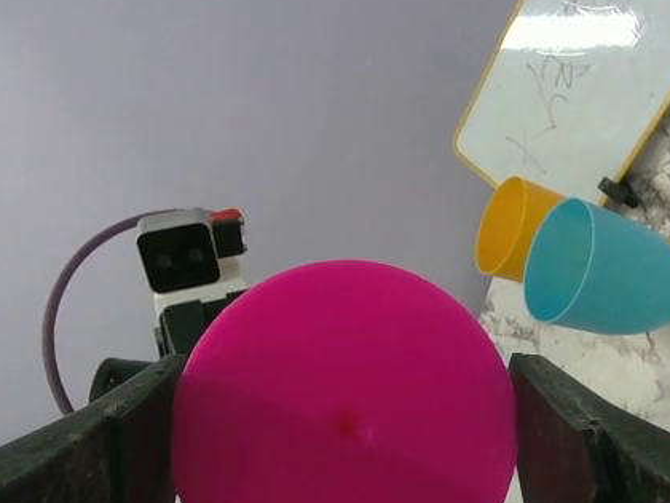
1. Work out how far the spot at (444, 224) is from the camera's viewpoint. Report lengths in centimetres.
90.6 centimetres.
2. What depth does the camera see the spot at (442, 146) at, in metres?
0.889 metres.
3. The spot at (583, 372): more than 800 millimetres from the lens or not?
No.
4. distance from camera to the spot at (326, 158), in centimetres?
87.4 centimetres.
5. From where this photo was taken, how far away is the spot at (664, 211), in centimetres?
55.7 centimetres.
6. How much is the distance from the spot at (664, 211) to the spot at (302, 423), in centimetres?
53.6 centimetres.
